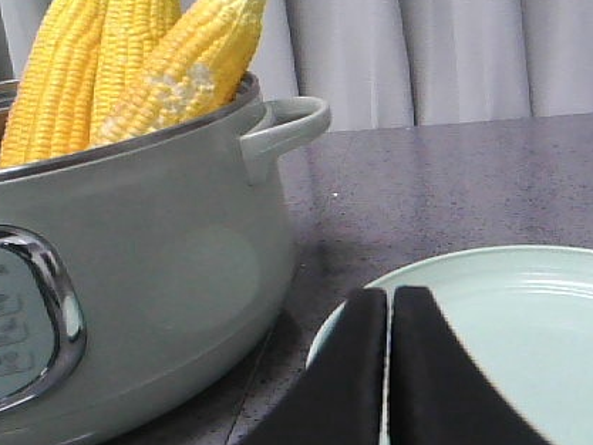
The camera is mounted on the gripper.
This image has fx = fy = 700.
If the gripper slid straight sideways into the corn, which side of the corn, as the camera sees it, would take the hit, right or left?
right
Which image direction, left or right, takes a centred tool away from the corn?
right
